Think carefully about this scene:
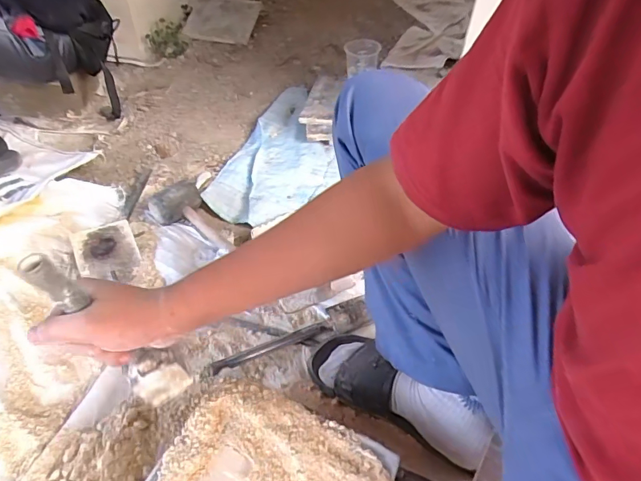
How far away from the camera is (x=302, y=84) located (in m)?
1.315

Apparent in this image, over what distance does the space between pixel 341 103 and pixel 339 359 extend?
0.368m

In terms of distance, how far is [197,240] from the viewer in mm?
866

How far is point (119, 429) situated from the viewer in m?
0.587

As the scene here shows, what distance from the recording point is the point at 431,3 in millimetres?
1874

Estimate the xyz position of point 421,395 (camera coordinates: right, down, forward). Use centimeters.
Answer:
(12.9, 19.9, 56.0)

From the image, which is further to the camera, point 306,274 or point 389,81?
point 389,81

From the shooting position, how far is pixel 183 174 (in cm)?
100.9

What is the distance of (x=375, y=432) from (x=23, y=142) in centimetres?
107.0

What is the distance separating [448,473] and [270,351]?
0.304 metres

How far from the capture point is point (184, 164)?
1.034 meters

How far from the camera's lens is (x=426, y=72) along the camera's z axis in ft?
4.395

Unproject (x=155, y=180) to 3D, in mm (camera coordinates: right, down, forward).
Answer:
(-385, -139, 985)

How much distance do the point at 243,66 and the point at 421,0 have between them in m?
0.992

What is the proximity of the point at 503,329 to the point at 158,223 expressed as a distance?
676 mm

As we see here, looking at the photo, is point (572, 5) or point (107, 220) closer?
point (572, 5)

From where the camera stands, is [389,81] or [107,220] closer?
[389,81]

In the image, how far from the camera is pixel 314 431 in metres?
0.498

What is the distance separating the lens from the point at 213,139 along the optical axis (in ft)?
3.614

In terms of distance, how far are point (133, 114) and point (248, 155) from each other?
0.385m

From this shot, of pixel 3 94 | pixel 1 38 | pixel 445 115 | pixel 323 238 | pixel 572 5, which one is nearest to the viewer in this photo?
pixel 572 5

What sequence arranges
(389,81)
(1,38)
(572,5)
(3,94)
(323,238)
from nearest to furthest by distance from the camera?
(572,5), (323,238), (389,81), (1,38), (3,94)

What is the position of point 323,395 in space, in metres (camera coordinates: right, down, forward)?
(0.004, 0.236, 0.655)
